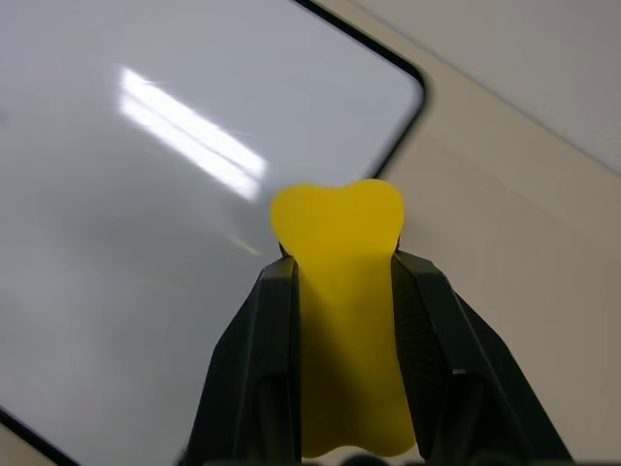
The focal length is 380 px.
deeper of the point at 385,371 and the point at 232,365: point at 385,371
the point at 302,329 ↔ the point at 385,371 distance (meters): 0.02
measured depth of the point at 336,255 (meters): 0.10
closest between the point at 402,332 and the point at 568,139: point at 402,332
